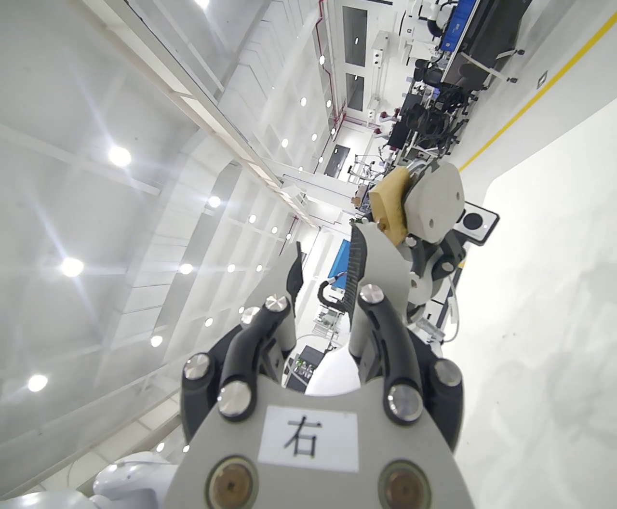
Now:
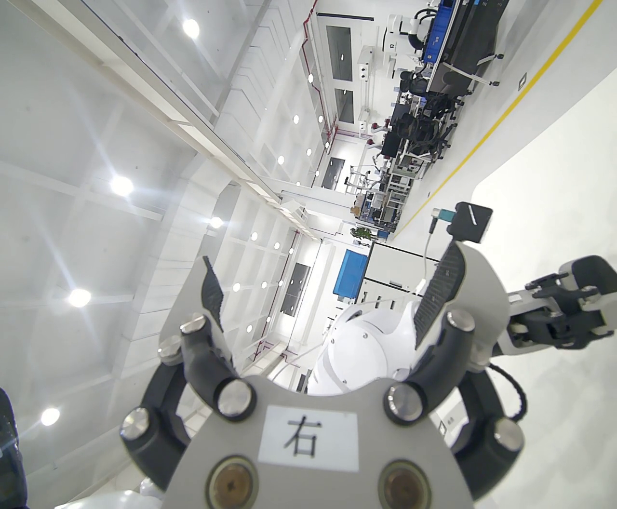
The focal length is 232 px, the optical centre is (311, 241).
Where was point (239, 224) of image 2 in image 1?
[238, 205]
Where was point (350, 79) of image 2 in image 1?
[362, 64]
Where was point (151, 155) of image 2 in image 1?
[151, 127]
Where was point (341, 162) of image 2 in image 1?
[345, 150]
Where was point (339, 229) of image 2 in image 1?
[338, 218]
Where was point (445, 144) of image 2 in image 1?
[454, 140]
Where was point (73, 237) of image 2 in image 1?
[67, 206]
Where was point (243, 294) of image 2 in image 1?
[237, 276]
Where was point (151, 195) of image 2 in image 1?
[149, 168]
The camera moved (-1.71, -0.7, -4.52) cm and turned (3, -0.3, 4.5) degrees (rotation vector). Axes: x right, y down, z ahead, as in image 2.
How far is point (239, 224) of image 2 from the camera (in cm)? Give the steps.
Match in image 1: (238, 205)
Lens distortion: small
With the camera's turn undone = (238, 205) rotated by (-3, 0.3, -4.5) degrees = (238, 223)
Disparity in x = 238 - 239 = -1 px, too small to triangulate
Depth ~ 552.6 cm
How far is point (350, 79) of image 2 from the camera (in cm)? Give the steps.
Match in image 1: (362, 64)
Lens distortion: small
With the camera's turn undone = (362, 64) rotated by (-3, 0.3, -4.5) degrees = (348, 79)
Disparity in x = 348 - 350 = -2 px, too small to triangulate
Depth ~ 640.3 cm
